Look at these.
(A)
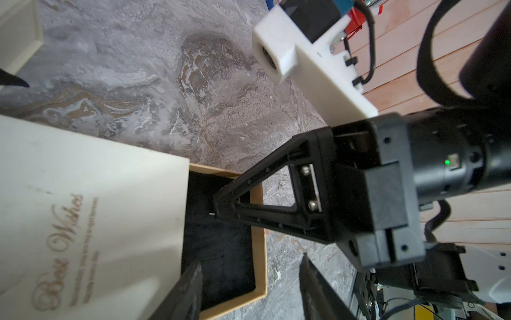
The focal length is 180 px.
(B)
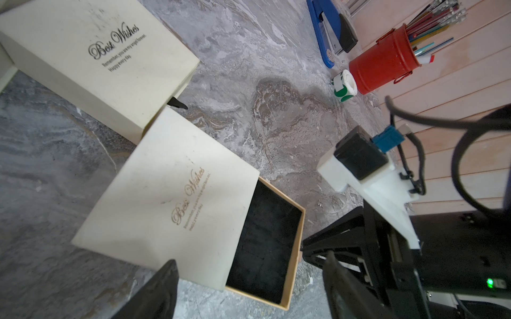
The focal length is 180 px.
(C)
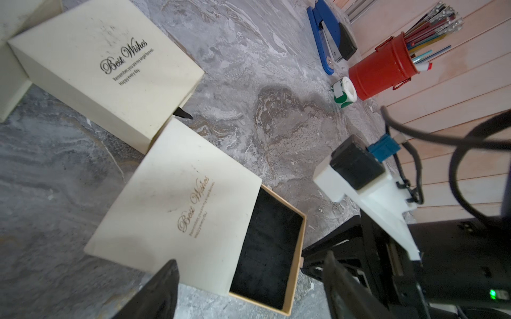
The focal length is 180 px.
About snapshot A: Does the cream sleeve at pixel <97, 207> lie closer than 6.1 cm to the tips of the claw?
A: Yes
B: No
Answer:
B
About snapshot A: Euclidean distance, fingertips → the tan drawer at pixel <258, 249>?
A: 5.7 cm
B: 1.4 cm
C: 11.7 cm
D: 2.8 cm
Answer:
A
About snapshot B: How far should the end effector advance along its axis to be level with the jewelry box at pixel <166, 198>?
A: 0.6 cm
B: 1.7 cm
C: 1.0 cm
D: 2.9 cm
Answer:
D
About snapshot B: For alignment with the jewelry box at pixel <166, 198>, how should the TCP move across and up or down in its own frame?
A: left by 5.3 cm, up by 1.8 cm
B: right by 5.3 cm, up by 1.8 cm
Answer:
A
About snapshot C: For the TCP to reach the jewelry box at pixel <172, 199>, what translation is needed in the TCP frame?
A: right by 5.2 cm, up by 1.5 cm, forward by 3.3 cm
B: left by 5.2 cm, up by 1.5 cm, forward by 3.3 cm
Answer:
B
